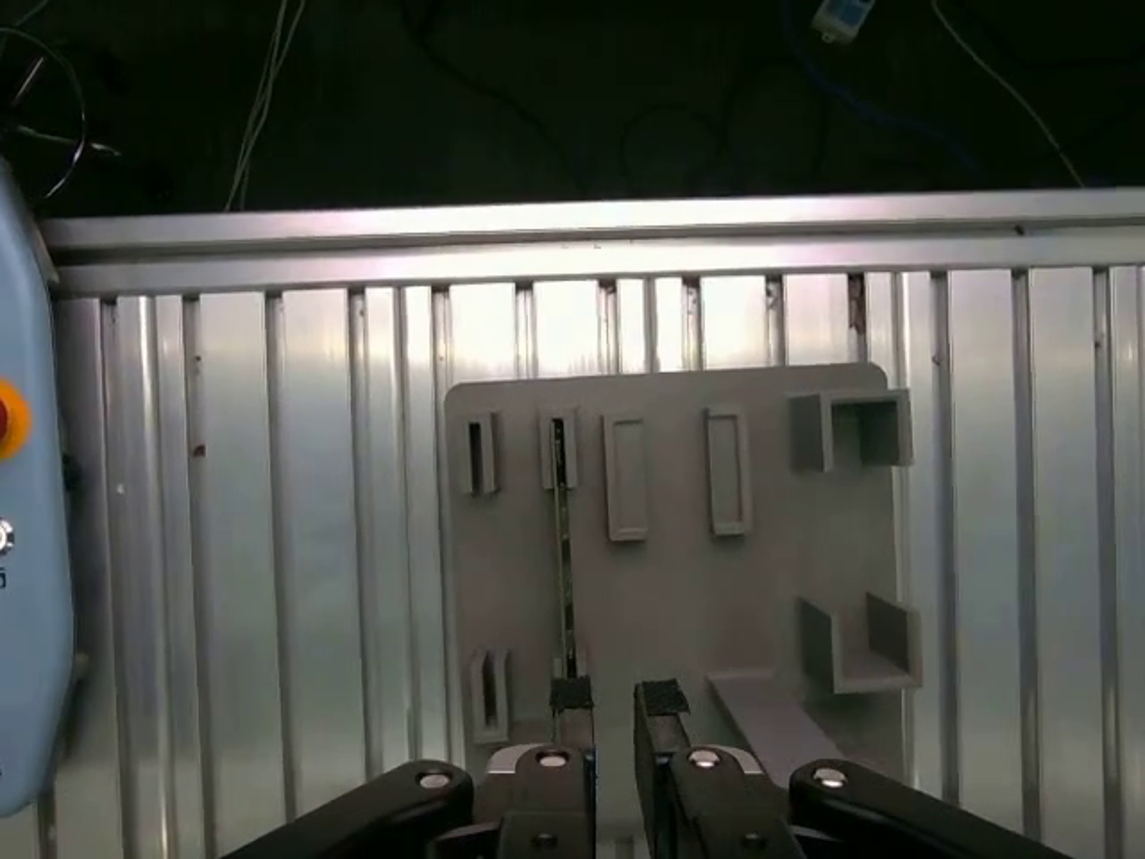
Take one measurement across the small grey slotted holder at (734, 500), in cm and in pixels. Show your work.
Actual size ≈ 20.8 cm
Edges: (453, 615), (896, 592)
Size in the image = √((896 - 453)² + (615 - 592)²) = 444 px
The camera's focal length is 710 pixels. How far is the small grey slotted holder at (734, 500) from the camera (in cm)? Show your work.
Depth = focal length · actual size / size in the image = 710 · 20.8 / 444 = 33.3 cm
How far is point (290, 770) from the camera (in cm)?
34.0
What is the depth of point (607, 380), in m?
0.33
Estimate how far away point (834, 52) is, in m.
1.15
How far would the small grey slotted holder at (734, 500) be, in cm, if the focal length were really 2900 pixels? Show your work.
Depth = focal length · actual size / size in the image = 2900 · 20.8 / 444 = 135.9 cm
